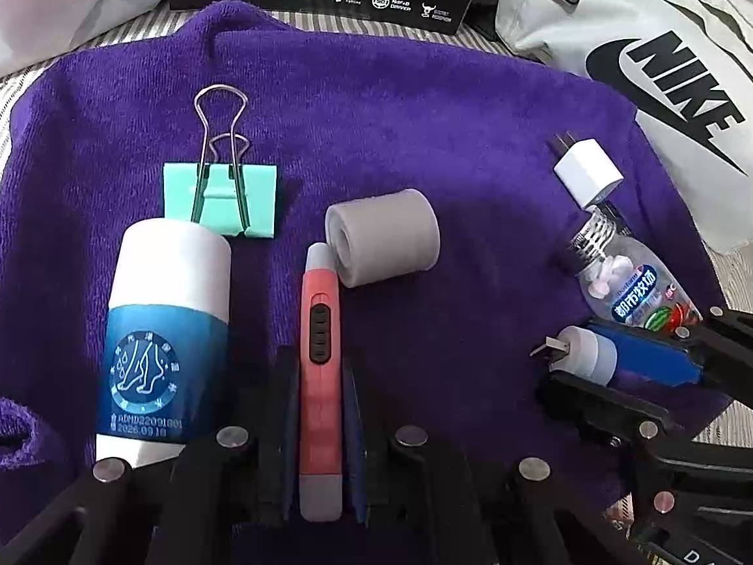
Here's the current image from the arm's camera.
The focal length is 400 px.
1. To wedge a folded napkin into the gap between the mint binder clip and the grey tape roll, which side of the mint binder clip should it go against, from the camera's view: right or left?
A) right
B) left
A)
2. Would lifting the mint binder clip straight up in the picture leave it on the left side of the image?
A) yes
B) no
A)
3. To help someone find the blue-and-white tube, should I tell them to look right of the grey tape roll in the image?
A) no
B) yes
A)
